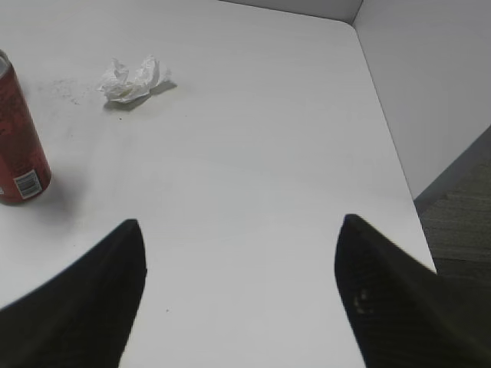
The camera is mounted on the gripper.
If the can at column 19, row 141 had been mistakenly moved to exactly where the crumpled white tissue at column 137, row 80 is, which way would it need to go back in the image, right or left?
left
Should I tell a person facing the camera to turn to their left from the can at column 19, row 141 to find the crumpled white tissue at column 137, row 80?
yes
First claim: the can at column 19, row 141 is nearer the camera than the crumpled white tissue at column 137, row 80. Second claim: the crumpled white tissue at column 137, row 80 is nearer the camera than the can at column 19, row 141. Which is false, the first claim or the second claim?
the second claim
With one ping from a sonar on the camera, would it pick up the echo off the can at column 19, row 141 after the one off the crumpled white tissue at column 137, row 80?
no
